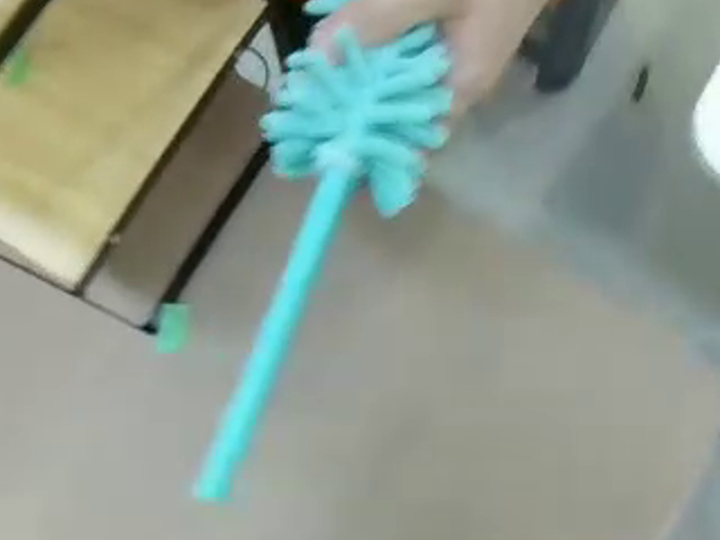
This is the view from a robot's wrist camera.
pixel (79,313) or pixel (671,131) farther away	pixel (671,131)
pixel (66,217) range from camera	44.6 cm
spatial distance pixel (424,268) to pixel (66,217)	25.5 cm
depth reading for pixel (545,147)	145.8 cm
pixel (424,268)-pixel (658,185) closer to camera	pixel (424,268)
